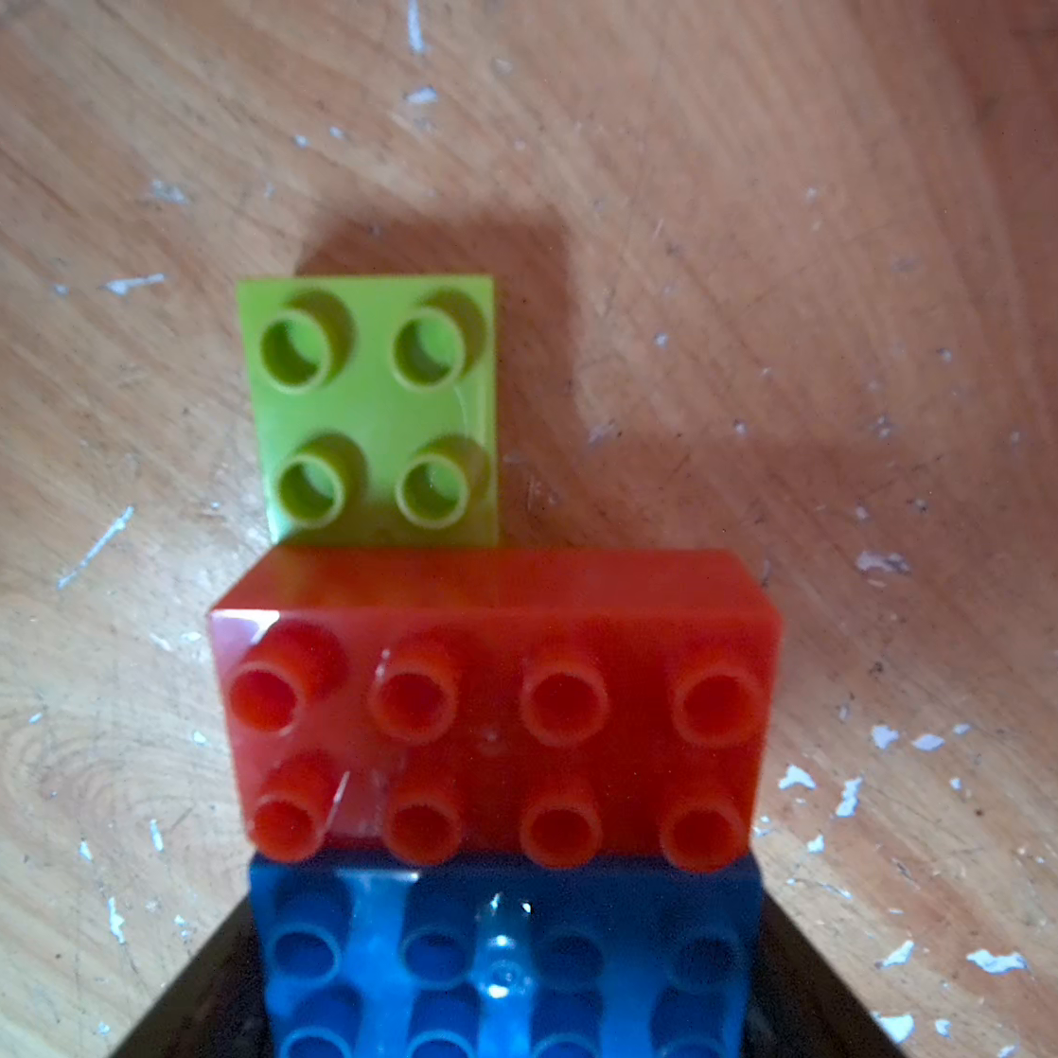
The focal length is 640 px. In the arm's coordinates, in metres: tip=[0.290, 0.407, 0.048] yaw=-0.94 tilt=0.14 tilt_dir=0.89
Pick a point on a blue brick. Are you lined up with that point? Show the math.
Blue brick: at (473, 963)
Spot straight below the gripper: (513, 918)
Error right in the picture ~ -0.005 m
Error up in the picture ~ 0.005 m (measured parallel to the ground, though from here the point appears below the landing spot)
Picture right, in the arm's axes = (cos(yaw), sin(yaw)) = (cos(-0.94), sin(-0.94)) = (0.590, -0.808)
Picture up, in the arm's axes = (-sin(yaw), cos(yaw)) = (0.808, 0.590)
Move = error right * picture right + error up * picture up = -0.005 * (0.590, -0.808) + 0.005 * (0.808, 0.590) = (0.001, 0.007) m
Target = tip + move = (0.290, 0.407) + (0.001, 0.007) = (0.291, 0.414) m
Distance to move = sqrt(0.001**2 + 0.007**2) = 0.007 m
Lined up (within 0.02 m)? 0.007 < 0.02, so yes
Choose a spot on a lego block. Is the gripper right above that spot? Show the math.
Lego block: at (366, 352)
Spot straight below the gripper: (513, 918)
Error right in the picture ~ -0.020 m
Error up in the picture ~ 0.075 m
Picture right, in the arm's axes = (cos(yaw), sin(yaw)) = (cos(-0.94), sin(-0.94)) = (0.590, -0.808)
Picture up, in the arm's axes = (-sin(yaw), cos(yaw)) = (0.808, 0.590)
Move = error right * picture right + error up * picture up = -0.020 * (0.590, -0.808) + 0.075 * (0.808, 0.590) = (0.049, 0.060) m
Target = tip + move = (0.290, 0.407) + (0.049, 0.060) = (0.339, 0.467) m
Distance to move = sqrt(0.049**2 + 0.060**2) = 0.077 m
Lined up (within 0.02 m)? 0.077 >= 0.02, so no
